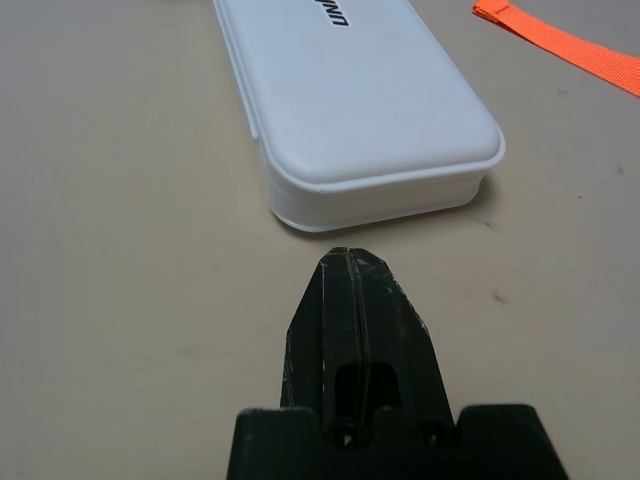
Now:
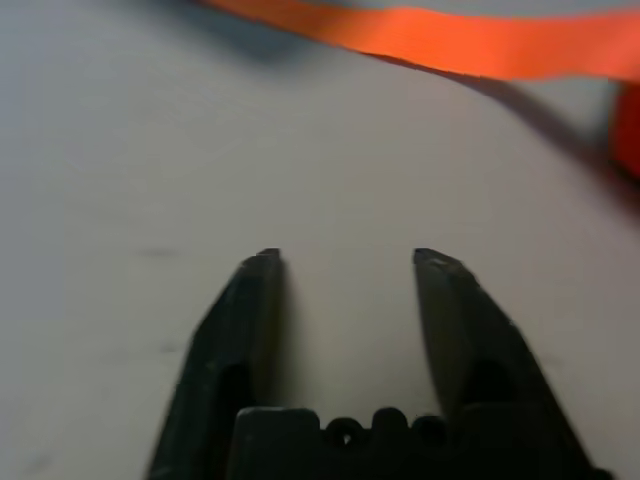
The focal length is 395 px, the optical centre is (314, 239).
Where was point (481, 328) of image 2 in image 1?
on the gripper
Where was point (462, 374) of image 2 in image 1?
on the gripper
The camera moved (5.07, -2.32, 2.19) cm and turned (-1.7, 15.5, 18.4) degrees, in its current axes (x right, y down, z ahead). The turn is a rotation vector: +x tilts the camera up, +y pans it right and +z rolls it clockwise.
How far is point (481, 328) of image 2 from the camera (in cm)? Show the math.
Same point in image 1: it moves with the camera, so can't triangulate
Depth by eye ≈ 8.4 cm
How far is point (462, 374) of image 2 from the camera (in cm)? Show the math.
Same point in image 1: it moves with the camera, so can't triangulate
Depth by eye ≈ 8.3 cm
